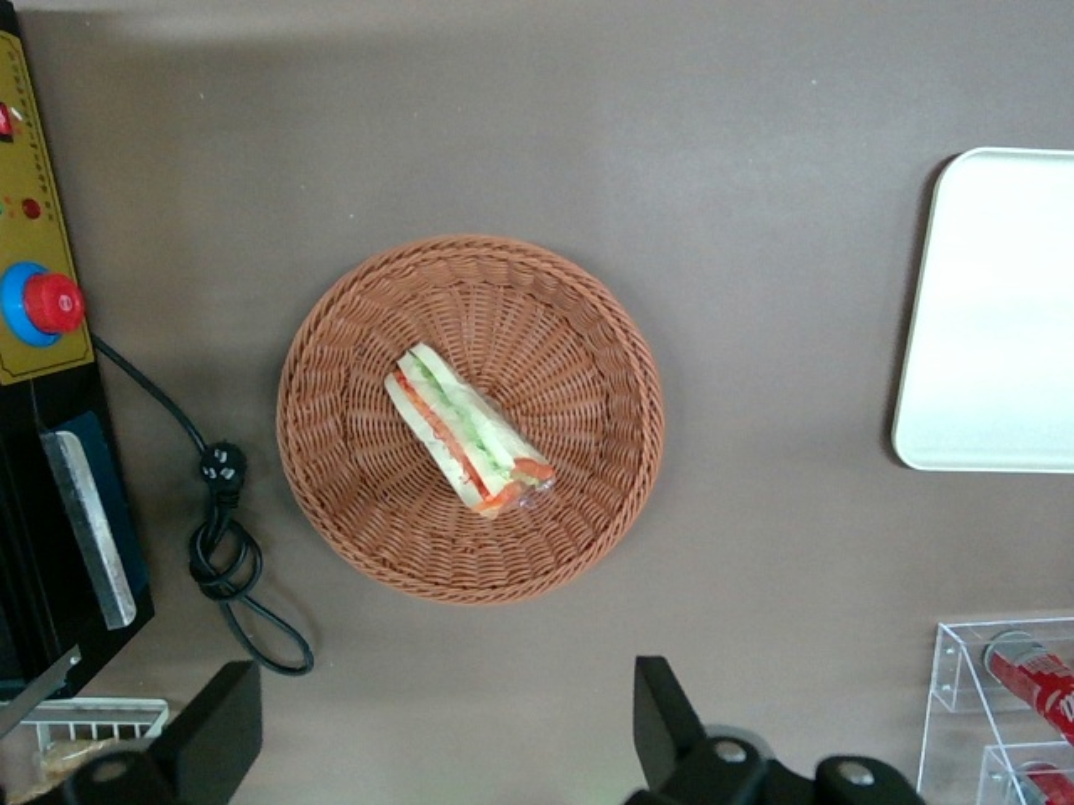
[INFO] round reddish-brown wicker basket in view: yes
